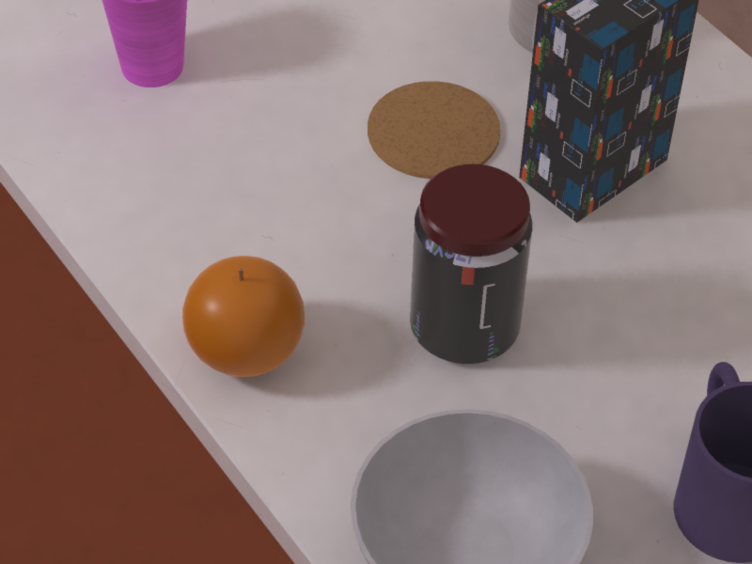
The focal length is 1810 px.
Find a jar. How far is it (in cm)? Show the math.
Location: (470, 263)
Opposite edges: (462, 363), (478, 164)
Apparent size = √((478 − 462)² + (363 − 164)²) = 200 px
Physical size ≈ 13.6 cm
Distance = focal length × physical size / apparent size = 1810 × 13.6 / 200 = 123.1 cm
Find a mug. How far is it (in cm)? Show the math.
Location: (709, 485)
Opposite edges: (712, 368), (712, 556)
Apparent size = 556 − 368 = 188 px
Physical size ≈ 11.7 cm
Distance = focal length × physical size / apparent size = 1810 × 11.7 / 188 = 112.6 cm
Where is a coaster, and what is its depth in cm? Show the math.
Location: (432, 128)
Opposite edges: (370, 145), (494, 110)
Apparent size = √((494 − 370)² + (145 − 110)²) = 129 px
Physical size ≈ 10.0 cm
Distance = focal length × physical size / apparent size = 1810 × 10.0 / 129 = 140.3 cm
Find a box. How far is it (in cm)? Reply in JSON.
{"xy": [603, 96], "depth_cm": 119.9}
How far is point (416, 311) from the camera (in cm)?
118.9
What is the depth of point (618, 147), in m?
1.260
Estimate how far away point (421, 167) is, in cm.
131.5
